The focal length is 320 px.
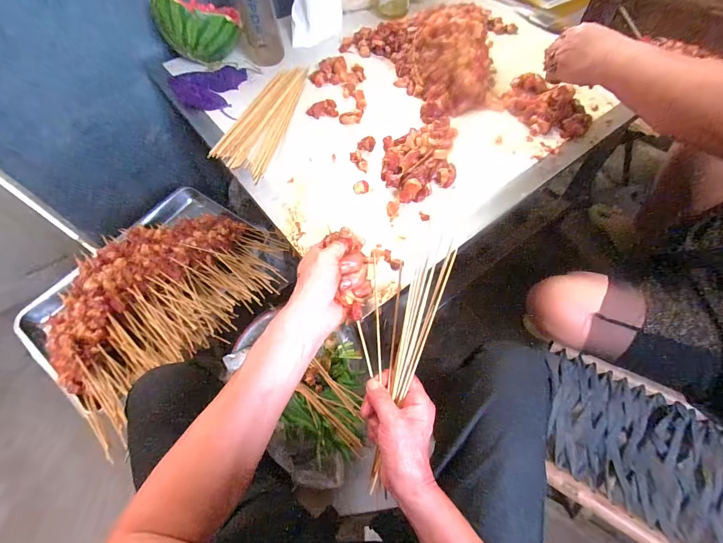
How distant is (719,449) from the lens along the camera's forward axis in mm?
502

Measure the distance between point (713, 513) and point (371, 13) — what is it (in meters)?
1.204

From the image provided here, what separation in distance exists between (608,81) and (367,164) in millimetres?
390

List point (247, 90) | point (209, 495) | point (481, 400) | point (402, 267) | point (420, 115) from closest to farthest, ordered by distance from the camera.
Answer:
point (209, 495)
point (481, 400)
point (402, 267)
point (420, 115)
point (247, 90)

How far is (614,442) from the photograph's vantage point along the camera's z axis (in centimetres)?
52.1

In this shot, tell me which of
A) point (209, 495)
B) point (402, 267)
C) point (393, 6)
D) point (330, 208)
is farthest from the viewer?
point (393, 6)

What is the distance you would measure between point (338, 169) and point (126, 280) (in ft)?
1.441

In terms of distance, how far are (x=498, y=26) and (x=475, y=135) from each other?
0.389 metres

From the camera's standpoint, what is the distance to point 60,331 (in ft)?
1.908

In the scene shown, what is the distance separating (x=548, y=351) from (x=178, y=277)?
2.353 ft

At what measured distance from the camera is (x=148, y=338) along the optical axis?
58.1 cm

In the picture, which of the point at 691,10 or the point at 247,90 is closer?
the point at 247,90

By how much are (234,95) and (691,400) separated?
1019 mm

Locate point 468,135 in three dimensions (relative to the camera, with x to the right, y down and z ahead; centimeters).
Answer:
(18.9, -23.8, 56.5)

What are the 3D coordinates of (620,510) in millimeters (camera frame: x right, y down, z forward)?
(376, 347, 467)

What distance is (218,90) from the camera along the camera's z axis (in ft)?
2.238

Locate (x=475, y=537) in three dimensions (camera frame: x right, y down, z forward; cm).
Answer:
(10.9, 25.5, 30.8)

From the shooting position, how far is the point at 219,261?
667mm

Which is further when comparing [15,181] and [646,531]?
[15,181]

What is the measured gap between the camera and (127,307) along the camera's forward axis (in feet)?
1.913

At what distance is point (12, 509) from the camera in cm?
73.3

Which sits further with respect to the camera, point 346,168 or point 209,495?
point 346,168

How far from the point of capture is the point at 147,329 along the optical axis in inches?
22.96
